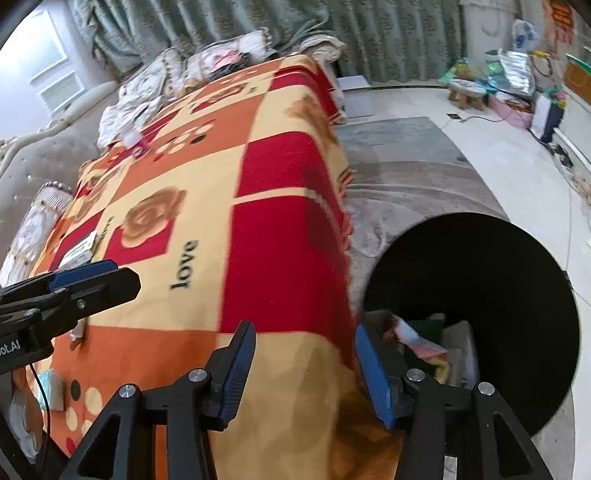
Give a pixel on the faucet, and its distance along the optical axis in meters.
The camera can't see the faucet from here.
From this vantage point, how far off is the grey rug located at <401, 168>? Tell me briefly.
0.936 metres.
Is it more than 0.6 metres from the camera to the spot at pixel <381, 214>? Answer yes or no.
Yes.
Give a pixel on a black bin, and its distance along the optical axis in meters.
<500, 268>, 0.193 metres
